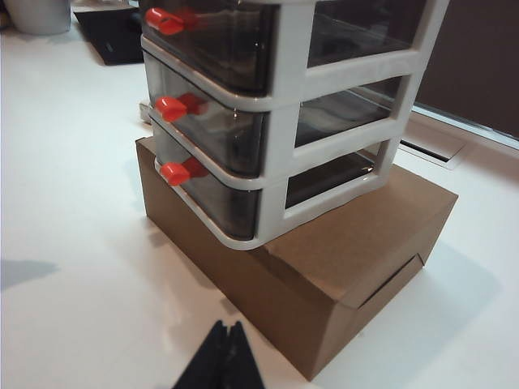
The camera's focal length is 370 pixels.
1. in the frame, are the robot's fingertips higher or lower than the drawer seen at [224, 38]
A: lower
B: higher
A
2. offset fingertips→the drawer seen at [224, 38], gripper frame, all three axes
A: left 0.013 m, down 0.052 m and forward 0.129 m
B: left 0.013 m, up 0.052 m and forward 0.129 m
B
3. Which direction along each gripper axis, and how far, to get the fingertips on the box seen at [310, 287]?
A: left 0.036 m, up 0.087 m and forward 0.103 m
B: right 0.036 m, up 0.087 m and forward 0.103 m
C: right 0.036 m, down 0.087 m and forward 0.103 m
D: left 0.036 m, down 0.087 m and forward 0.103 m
C
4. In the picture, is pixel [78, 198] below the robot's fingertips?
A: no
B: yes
A
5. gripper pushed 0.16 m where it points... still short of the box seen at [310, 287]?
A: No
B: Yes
A
